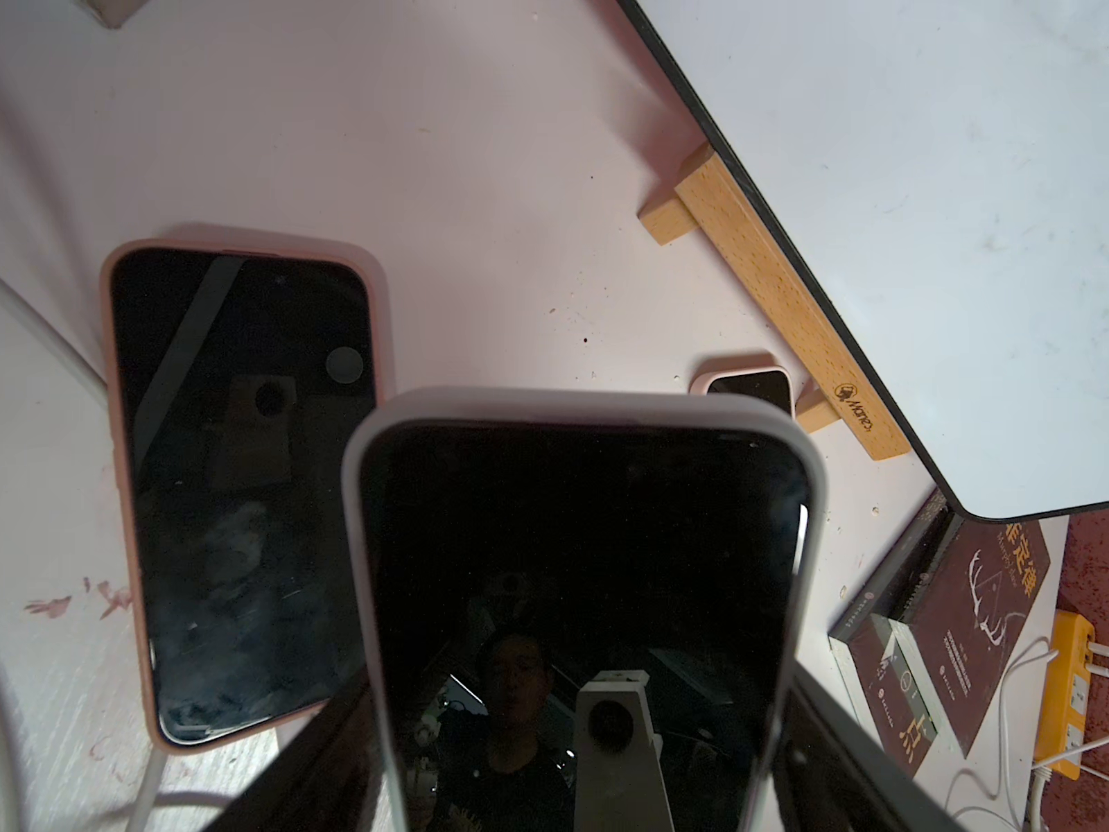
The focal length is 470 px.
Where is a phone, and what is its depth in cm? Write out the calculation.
Position in the image: (237, 333)
Edges: (233, 251), (267, 726)
Size in pixels = √((267 − 233)² + (726 − 251)²) = 476 px
Actual size ≈ 14.9 cm
Distance from the camera = focal length × actual size ÷ size in pixels = 470 × 14.9 ÷ 476 = 14.7 cm
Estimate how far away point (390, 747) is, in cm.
8.1
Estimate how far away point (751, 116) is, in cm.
19.1
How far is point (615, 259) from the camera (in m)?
0.239
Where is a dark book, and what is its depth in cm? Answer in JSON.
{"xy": [958, 625], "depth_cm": 36.0}
